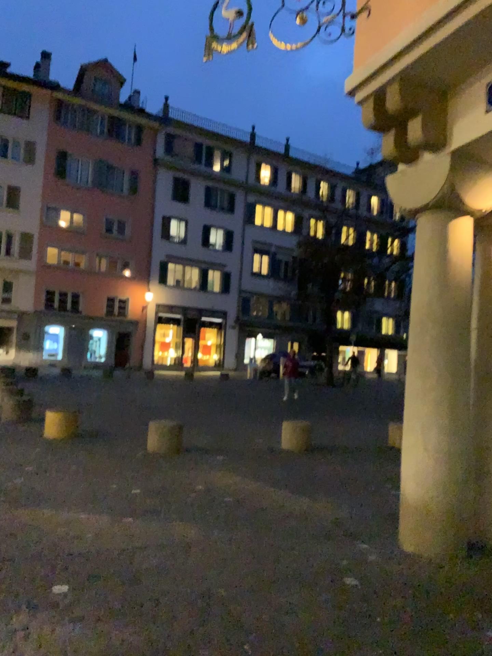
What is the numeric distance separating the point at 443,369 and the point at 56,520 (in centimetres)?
329

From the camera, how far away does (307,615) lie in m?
2.93

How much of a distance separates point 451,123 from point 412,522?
298 cm

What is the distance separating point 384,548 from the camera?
420 cm

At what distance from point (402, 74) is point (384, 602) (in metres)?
3.45

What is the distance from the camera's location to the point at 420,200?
14.3 feet

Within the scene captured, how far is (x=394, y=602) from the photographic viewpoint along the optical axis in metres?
3.18

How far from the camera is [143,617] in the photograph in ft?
9.21

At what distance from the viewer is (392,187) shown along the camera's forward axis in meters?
4.54

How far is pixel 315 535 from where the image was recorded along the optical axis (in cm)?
437

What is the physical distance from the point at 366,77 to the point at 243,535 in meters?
3.66

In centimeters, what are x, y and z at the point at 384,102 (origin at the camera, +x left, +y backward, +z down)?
(-108, -423, -169)

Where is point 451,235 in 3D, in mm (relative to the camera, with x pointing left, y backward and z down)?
(-1644, -4348, -679)

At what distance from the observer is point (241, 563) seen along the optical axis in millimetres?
3605

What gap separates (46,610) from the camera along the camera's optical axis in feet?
9.34

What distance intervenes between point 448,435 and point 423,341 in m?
0.76

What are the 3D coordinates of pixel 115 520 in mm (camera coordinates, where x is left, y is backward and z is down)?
(1045, -4391, 1606)
